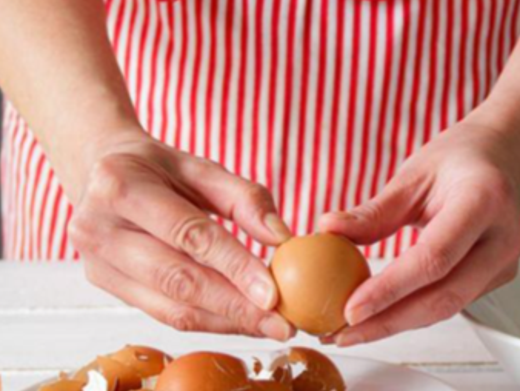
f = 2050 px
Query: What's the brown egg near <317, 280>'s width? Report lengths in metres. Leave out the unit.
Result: 0.042
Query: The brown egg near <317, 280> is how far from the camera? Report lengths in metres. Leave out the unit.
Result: 0.981
